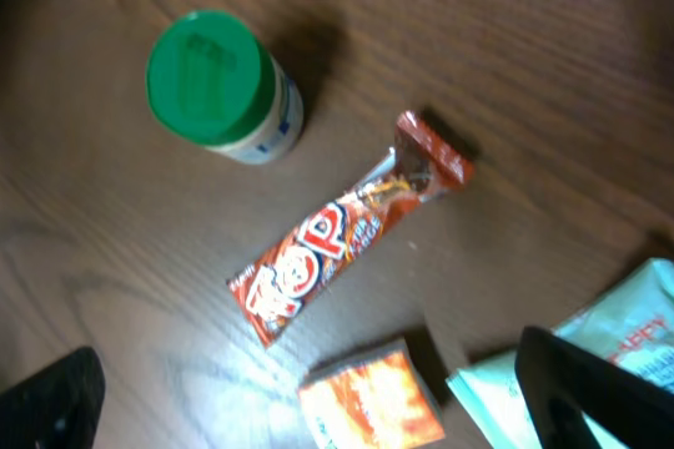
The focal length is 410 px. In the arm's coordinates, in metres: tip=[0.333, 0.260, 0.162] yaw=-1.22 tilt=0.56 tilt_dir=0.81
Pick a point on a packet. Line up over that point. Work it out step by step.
Packet: at (424, 170)
Going straight down, the gripper lands at: (373, 296)
Gap right in the image ≈ 0.032 m
Gap up in the image ≈ 0.073 m
Image right, in the arm's axes = (cos(yaw), sin(yaw)) = (cos(-1.22), sin(-1.22)) = (0.344, -0.939)
Image up, in the arm's axes = (-sin(yaw), cos(yaw)) = (0.939, 0.344)
Move = gap right · image right + gap up · image up = 0.032 · (0.344, -0.939) + 0.073 · (0.939, 0.344) = (0.080, -0.005) m
Target = tip + move = (0.333, 0.260) + (0.080, -0.005) = (0.413, 0.255) m
Length of the move = √(0.080² + (-0.005)²) = 0.080 m
Lined up before moving (within 0.02 m)? 0.080 ≥ 0.02, so no
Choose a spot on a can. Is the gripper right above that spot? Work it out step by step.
Can: at (222, 92)
Going straight down, the gripper lands at: (373, 296)
Gap right in the image ≈ -0.064 m
Gap up in the image ≈ 0.105 m
Image right, in the arm's axes = (cos(yaw), sin(yaw)) = (cos(-1.22), sin(-1.22)) = (0.344, -0.939)
Image up, in the arm's axes = (-sin(yaw), cos(yaw)) = (0.939, 0.344)
Move = gap right · image right + gap up · image up = -0.064 · (0.344, -0.939) + 0.105 · (0.939, 0.344) = (0.077, 0.096) m
Target = tip + move = (0.333, 0.260) + (0.077, 0.096) = (0.410, 0.356) m
Length of the move = √(0.077² + 0.096²) = 0.123 m
Lined up (within 0.02 m)? 0.123 ≥ 0.02, so no
